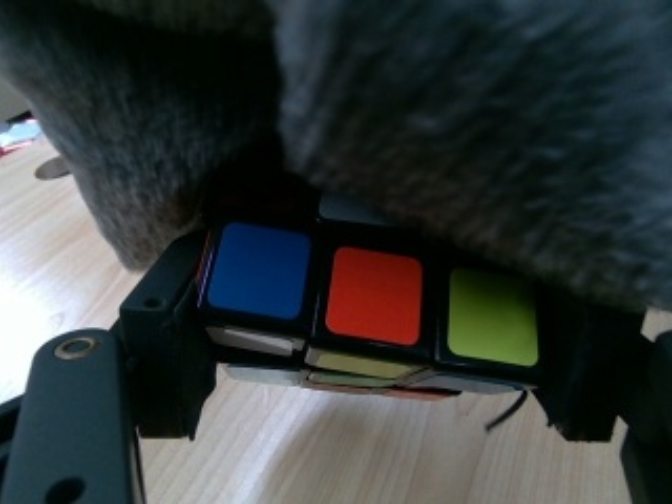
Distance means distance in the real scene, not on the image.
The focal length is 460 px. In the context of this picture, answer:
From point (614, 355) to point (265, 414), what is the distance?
6.16 inches

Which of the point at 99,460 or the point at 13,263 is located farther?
the point at 13,263

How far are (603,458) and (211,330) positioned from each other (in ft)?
0.551

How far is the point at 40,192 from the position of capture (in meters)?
0.369

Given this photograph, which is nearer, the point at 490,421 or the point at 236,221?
the point at 236,221

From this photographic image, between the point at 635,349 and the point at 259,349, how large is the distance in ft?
0.204

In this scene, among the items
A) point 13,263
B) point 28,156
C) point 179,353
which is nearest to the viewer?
point 179,353

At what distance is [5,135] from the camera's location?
1847 millimetres

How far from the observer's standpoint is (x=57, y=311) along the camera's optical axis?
257 millimetres

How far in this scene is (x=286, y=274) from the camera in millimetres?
79

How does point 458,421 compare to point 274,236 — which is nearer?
point 274,236

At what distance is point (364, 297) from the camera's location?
7.8 cm

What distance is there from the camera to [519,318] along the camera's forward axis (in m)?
0.079

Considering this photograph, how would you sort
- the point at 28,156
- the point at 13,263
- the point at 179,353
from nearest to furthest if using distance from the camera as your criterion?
the point at 179,353, the point at 13,263, the point at 28,156

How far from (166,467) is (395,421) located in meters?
0.097

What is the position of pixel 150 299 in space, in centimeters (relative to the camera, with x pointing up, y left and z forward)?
(-0.8, 3.1, 7.3)

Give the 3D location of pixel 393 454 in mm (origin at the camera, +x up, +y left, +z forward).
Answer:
(-80, -23, 182)

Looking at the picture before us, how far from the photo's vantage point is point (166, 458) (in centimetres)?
18.5

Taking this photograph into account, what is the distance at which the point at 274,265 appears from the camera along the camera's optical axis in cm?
7.9

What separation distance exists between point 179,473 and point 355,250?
150mm

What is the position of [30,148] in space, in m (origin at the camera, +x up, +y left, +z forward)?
(0.105, 0.309, 0.441)

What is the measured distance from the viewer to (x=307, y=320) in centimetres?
7.6

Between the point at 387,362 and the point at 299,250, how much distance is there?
0.079ft
